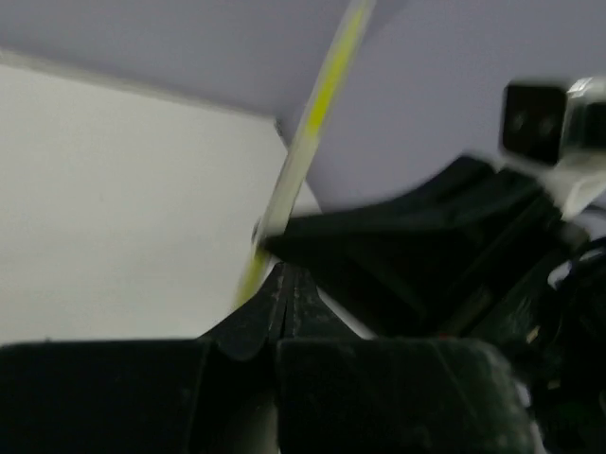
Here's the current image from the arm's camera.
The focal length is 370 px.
| farther object (point (32, 18) | the yellow pen at (312, 123)) | point (32, 18) |
| farther object (point (241, 179) | point (312, 274)) | point (241, 179) |
| farther object (point (399, 164) | point (43, 265)) | point (399, 164) |
| farther object (point (315, 264) | point (40, 262)) | point (40, 262) |
| measured distance point (32, 18) to the yellow pen at (312, 123) | 48.2 centimetres |
| Euclidean point (241, 179)–point (312, 274) | 51.3 centimetres |
| point (43, 265)–point (40, 262) distance | 0.4 centimetres |
